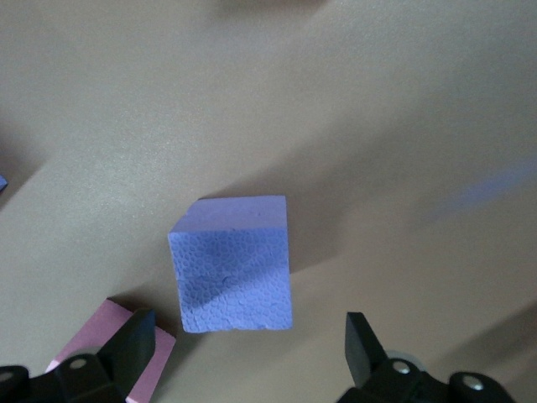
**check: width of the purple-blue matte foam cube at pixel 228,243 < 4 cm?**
No

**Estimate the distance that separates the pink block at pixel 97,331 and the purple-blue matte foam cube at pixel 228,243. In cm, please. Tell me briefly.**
12.4 cm or so.

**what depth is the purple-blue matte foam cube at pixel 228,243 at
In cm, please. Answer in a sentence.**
The camera is 15.8 cm from the purple-blue matte foam cube at pixel 228,243.

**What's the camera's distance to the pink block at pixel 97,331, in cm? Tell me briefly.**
Approximately 21.1 cm.

